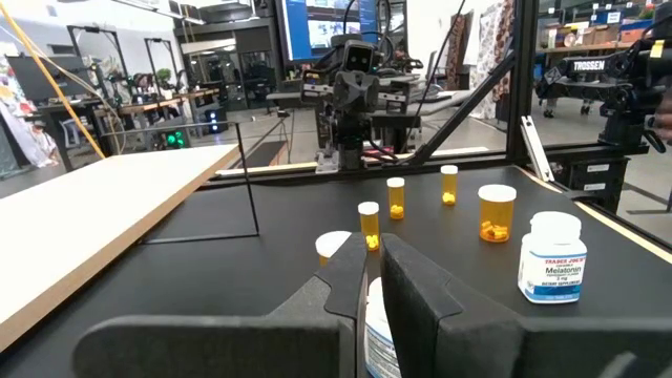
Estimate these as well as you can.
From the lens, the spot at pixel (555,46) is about 498.7 cm away.
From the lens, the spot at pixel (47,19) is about 420.0 cm away.
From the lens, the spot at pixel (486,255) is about 42.4 cm away.
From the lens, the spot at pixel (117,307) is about 39.8 cm away.
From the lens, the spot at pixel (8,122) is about 447.1 cm away.
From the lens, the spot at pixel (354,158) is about 74.7 cm away.
